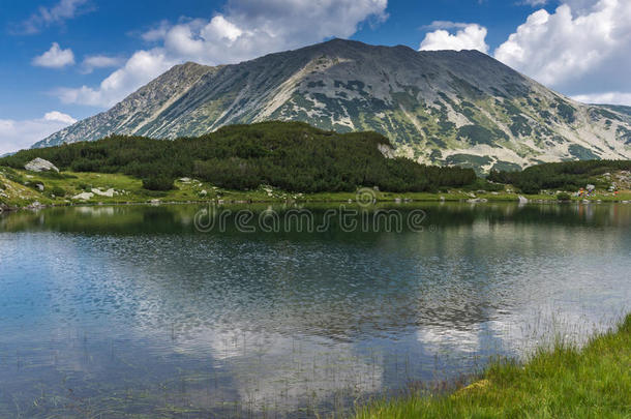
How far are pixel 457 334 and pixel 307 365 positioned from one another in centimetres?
1018

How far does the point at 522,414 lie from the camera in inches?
491

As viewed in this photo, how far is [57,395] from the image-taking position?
59.5 ft

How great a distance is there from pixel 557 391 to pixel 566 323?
53.6ft

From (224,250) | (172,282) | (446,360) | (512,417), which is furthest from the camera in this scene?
(224,250)

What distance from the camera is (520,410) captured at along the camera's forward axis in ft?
41.5

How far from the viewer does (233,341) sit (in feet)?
80.4

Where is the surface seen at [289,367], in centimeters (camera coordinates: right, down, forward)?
(-130, 779, 2086)

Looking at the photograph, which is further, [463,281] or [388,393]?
[463,281]

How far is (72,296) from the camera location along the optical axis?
34938mm

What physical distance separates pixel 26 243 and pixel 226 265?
119 feet

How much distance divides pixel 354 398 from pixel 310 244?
1786 inches

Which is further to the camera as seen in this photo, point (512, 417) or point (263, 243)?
point (263, 243)

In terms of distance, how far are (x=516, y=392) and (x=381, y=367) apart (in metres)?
7.31

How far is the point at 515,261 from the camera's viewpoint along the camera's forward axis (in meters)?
50.8

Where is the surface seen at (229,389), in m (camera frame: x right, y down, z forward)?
(-3.78, 7.87, 18.52)

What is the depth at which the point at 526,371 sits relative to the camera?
17.3 m

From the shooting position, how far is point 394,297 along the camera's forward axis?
112 feet

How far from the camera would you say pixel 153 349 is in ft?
77.3

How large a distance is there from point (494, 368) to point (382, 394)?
520 cm

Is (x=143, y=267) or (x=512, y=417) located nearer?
(x=512, y=417)

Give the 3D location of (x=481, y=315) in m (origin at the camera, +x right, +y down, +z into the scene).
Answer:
(11.69, 7.43, 29.83)

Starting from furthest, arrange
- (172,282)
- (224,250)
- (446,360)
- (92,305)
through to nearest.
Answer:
1. (224,250)
2. (172,282)
3. (92,305)
4. (446,360)
